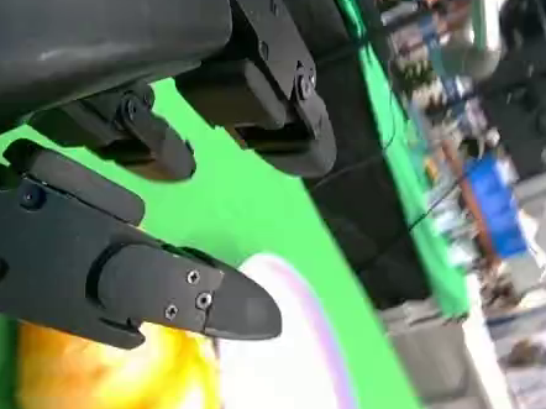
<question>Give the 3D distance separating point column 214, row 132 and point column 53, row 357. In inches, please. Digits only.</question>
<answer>12</answer>
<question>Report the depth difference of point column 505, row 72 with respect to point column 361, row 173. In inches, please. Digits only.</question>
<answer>59</answer>
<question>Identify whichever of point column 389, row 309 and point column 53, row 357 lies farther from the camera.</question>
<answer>point column 389, row 309</answer>
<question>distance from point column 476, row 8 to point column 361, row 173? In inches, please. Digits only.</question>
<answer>35</answer>
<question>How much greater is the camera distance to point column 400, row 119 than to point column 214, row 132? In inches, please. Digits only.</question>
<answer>30</answer>
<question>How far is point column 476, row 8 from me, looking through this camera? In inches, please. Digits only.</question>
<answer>61</answer>
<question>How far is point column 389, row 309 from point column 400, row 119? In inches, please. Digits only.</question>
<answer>18</answer>
